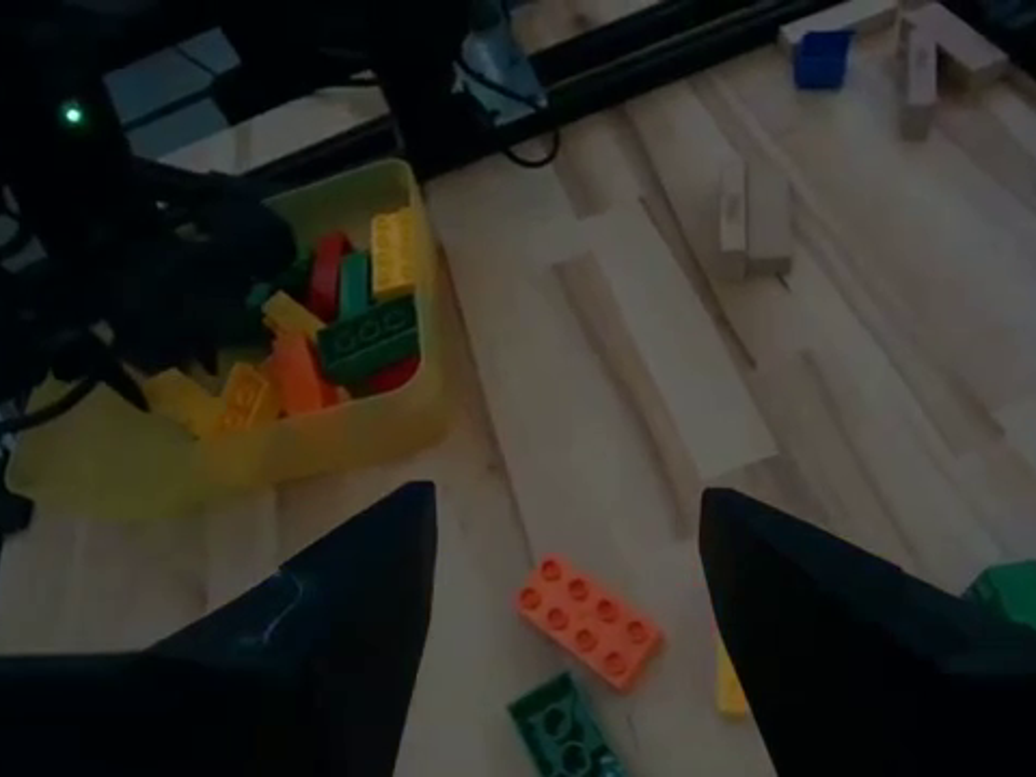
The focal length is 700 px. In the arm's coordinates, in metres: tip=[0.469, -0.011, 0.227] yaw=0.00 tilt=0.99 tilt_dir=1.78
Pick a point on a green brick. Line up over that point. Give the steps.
Green brick: pixel (566, 724)
Going straight down, the gripper lands at: (699, 738)
Offset right in the picture ~ -0.052 m
Offset up in the picture ~ 0.005 m
Picture right, in the arm's axes = (cos(yaw), sin(yaw)) = (cos(0.00), sin(0.00)) = (1.000, 0.000)
Picture up, in the arm's axes = (-sin(yaw), cos(yaw)) = (0.000, 1.000)
Move = offset right * picture right + offset up * picture up = -0.052 * (1.000, 0.000) + 0.005 * (0.000, 1.000) = (-0.052, 0.005) m
Goal = tip + move = (0.469, -0.011) + (-0.052, 0.005) = (0.417, -0.006) m
Length of the move = sqrt((-0.052)**2 + 0.005**2) = 0.052 m
Lined up before the move (within 0.02 m)? 0.052 >= 0.02, so no
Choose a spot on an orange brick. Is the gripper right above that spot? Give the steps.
Orange brick: pixel (588, 618)
Going straight down, the gripper lands at: (699, 738)
Offset right in the picture ~ -0.041 m
Offset up in the picture ~ 0.047 m
Picture right, in the arm's axes = (cos(yaw), sin(yaw)) = (cos(0.00), sin(0.00)) = (1.000, 0.000)
Picture up, in the arm's axes = (-sin(yaw), cos(yaw)) = (0.000, 1.000)
Move = offset right * picture right + offset up * picture up = -0.041 * (1.000, 0.000) + 0.047 * (0.000, 1.000) = (-0.041, 0.047) m
Goal = tip + move = (0.469, -0.011) + (-0.041, 0.047) = (0.428, 0.036) m
Length of the move = sqrt((-0.041)**2 + 0.047**2) = 0.062 m
Lined up (within 0.02 m)? 0.062 >= 0.02, so no
